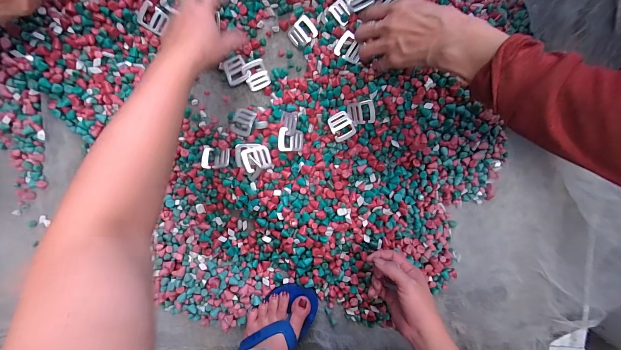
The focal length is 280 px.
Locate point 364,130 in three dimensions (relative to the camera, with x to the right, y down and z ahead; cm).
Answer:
(9.1, -7.5, 47.3)

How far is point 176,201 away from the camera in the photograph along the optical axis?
47.4cm

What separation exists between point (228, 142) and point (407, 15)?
319 mm

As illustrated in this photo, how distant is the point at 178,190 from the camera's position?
1.561 ft

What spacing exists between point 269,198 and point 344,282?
0.649 feet

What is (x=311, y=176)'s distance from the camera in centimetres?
48.4

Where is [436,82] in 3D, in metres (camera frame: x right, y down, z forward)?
(0.195, -0.144, 0.438)

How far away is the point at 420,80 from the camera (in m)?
0.436

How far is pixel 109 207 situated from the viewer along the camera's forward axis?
0.249m

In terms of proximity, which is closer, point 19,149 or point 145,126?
point 145,126

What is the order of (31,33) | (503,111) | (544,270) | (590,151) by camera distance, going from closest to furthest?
1. (590,151)
2. (503,111)
3. (31,33)
4. (544,270)

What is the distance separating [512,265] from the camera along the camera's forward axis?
0.528 m

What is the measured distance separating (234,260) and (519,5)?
650mm

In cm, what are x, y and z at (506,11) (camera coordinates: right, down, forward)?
(32.4, -26.9, 46.6)

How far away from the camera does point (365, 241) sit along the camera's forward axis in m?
0.478

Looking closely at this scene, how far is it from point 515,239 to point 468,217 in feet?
0.338

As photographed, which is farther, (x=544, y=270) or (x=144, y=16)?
(x=544, y=270)

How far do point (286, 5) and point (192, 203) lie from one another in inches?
14.48

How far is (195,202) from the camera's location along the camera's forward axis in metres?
0.482

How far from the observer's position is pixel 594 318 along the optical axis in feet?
1.731

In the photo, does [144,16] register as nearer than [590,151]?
No

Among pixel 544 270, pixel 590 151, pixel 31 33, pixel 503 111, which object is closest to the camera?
pixel 590 151

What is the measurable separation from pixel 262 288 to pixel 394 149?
32.7 cm
